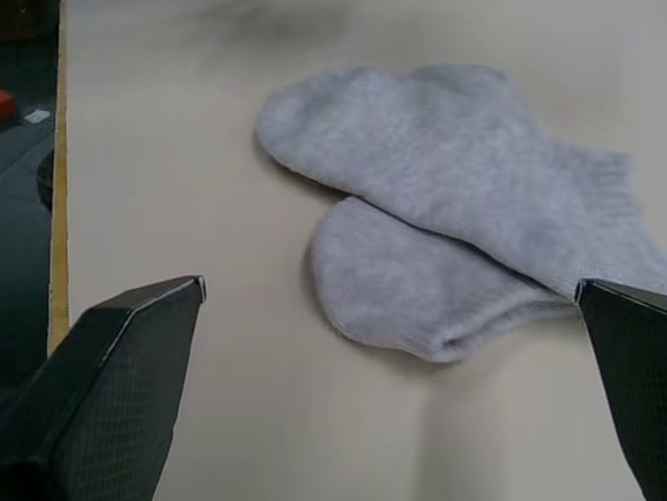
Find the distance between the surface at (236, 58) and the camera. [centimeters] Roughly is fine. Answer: 28 cm
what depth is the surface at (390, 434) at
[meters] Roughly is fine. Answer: 0.14 m
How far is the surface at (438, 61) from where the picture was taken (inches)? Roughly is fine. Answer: 11 in
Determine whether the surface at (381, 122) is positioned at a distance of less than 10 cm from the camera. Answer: Nope
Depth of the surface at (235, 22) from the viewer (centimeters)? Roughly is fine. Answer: 32 cm
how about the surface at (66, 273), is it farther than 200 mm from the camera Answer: Nope
